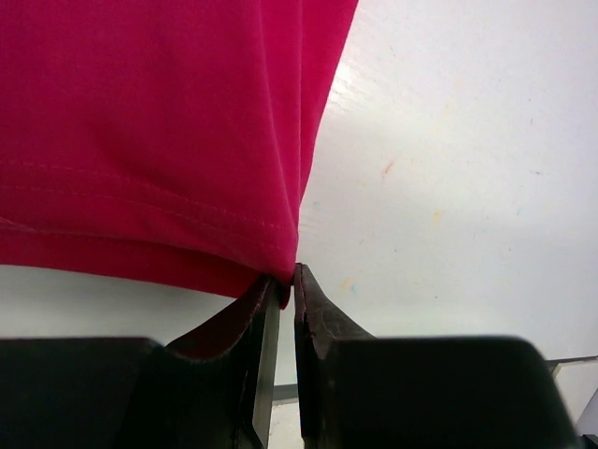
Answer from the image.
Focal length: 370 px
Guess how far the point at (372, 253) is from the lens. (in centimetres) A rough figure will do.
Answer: Around 21 centimeters
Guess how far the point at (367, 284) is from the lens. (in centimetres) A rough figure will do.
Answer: Around 22 centimeters
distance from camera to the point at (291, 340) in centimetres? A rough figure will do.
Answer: Around 20 centimeters
